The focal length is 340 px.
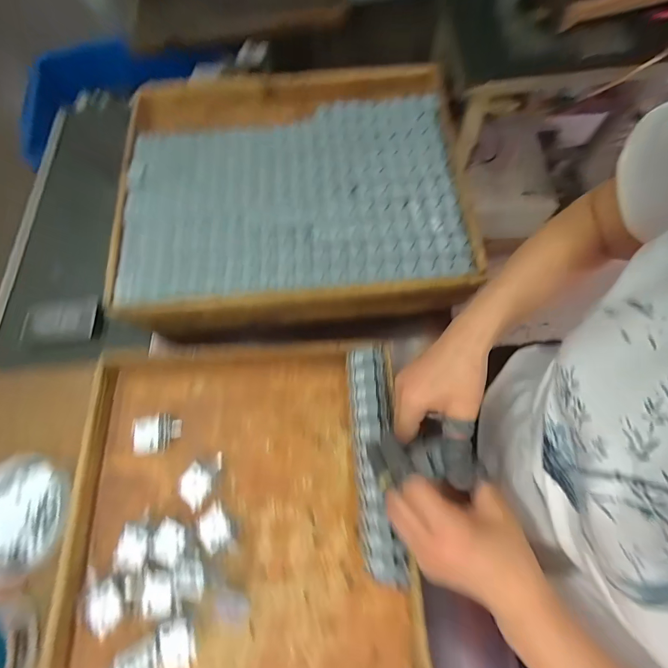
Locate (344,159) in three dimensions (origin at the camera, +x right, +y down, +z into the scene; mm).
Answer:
(15, -252, 481)

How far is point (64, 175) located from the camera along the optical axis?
2.037 feet

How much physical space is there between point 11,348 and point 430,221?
0.718 metres

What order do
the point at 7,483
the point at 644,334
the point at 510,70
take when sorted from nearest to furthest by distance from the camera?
the point at 644,334
the point at 7,483
the point at 510,70

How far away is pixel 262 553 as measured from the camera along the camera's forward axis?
40.4 cm

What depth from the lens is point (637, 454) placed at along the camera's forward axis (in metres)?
0.199

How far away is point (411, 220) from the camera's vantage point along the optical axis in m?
0.464

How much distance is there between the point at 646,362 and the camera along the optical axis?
7.93 inches

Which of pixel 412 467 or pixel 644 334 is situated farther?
pixel 412 467

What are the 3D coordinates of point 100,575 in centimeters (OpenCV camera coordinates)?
(-25.7, 26.6, 37.2)

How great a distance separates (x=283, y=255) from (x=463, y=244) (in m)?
0.244

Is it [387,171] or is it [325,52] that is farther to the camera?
[325,52]

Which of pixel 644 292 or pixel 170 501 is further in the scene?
pixel 170 501

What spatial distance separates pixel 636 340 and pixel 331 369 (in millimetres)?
332

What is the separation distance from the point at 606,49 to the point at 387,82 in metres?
0.465

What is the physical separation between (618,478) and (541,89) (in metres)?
0.769

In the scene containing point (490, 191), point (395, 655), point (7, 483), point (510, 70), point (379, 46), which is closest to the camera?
point (395, 655)

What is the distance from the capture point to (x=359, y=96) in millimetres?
574

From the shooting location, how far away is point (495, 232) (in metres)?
1.172

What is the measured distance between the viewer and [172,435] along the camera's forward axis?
43.0cm

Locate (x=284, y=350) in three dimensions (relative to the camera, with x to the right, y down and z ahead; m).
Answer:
(-0.070, 0.023, 0.470)

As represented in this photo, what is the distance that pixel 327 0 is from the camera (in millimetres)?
1096

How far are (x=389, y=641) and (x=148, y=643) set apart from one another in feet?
0.857
